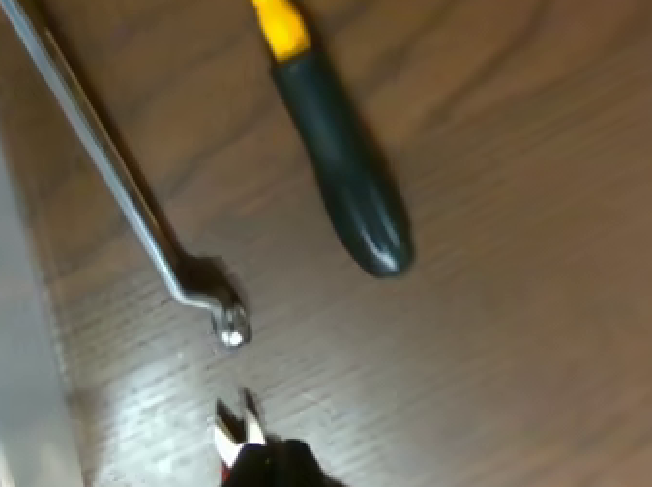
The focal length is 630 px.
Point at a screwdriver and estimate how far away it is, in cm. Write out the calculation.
Location: (360, 196)
Edge pixels: (286, 106), (342, 83)
Apparent span = √((342 − 286)² + (106 − 83)²) = 61 px
True span ≈ 1.8 cm
Depth = focal length × true span / apparent span = 630 × 1.8 / 61 = 18.6 cm
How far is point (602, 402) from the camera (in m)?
0.249
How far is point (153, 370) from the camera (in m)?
0.224
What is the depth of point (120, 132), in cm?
19.5
